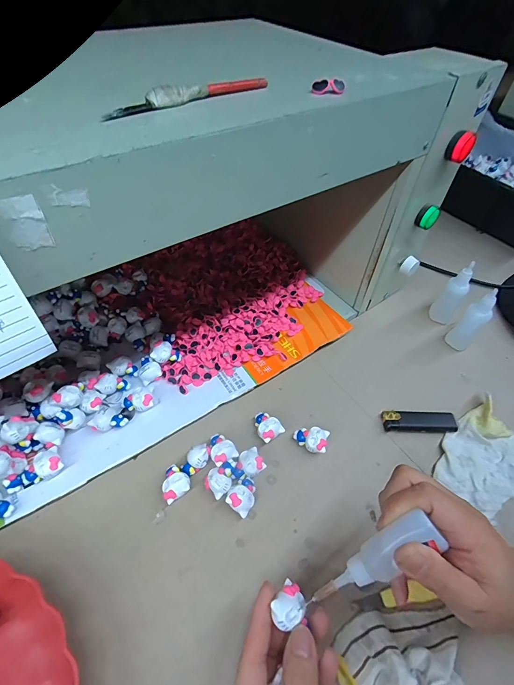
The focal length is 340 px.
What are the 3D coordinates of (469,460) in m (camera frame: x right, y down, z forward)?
(0.224, 0.124, 0.360)

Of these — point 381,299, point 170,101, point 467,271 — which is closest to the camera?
point 170,101

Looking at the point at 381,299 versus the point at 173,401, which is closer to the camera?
the point at 173,401

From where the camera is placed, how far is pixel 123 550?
0.301 meters

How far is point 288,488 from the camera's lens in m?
0.342

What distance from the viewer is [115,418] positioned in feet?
1.145

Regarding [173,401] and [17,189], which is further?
[173,401]

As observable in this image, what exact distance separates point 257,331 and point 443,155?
272mm

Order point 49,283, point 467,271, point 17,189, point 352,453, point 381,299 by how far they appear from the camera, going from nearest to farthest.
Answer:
point 17,189, point 49,283, point 352,453, point 467,271, point 381,299

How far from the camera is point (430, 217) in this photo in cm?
40.3

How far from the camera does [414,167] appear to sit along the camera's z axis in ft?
1.081

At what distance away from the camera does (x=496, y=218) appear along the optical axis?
592mm

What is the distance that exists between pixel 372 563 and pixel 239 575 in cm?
12.9

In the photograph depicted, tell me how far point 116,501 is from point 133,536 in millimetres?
39

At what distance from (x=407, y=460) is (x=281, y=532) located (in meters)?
0.153

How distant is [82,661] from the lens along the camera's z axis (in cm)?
25.5

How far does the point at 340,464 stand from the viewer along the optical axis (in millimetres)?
357

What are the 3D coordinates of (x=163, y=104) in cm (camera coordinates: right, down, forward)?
(-5.7, -14.6, 21.0)

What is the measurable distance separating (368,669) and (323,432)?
0.183 meters

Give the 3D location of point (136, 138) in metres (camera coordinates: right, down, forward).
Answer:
(-0.065, -0.110, 0.184)

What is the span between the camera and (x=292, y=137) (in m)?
0.225

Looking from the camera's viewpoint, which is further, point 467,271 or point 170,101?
point 467,271

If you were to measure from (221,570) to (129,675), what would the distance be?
0.090 m
